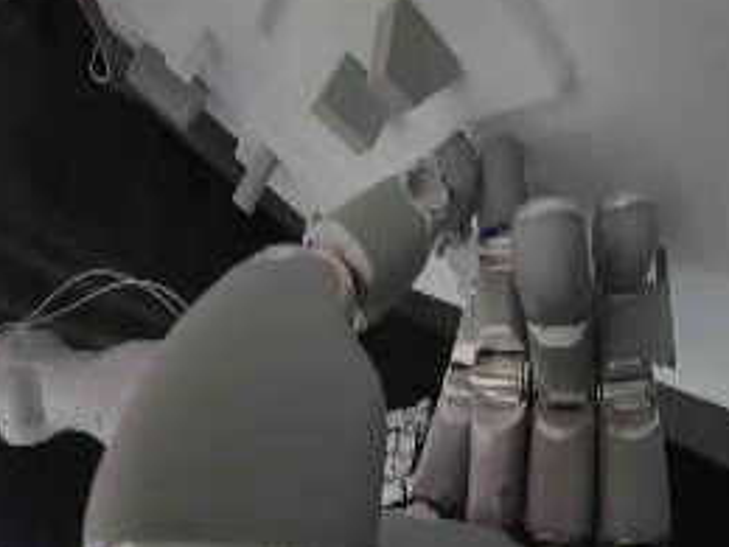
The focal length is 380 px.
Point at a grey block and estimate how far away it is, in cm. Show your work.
Pixel: (346, 105)
Edges: (327, 86), (383, 124)
Size in the image = √((383 − 327)² + (124 − 86)²) = 68 px
Real size ≈ 1.9 cm
Depth = focal length × real size ÷ size in the image = 380 × 1.9 ÷ 68 = 10.6 cm
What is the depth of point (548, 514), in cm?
7.5
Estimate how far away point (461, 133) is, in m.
0.110
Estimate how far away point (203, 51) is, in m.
0.178
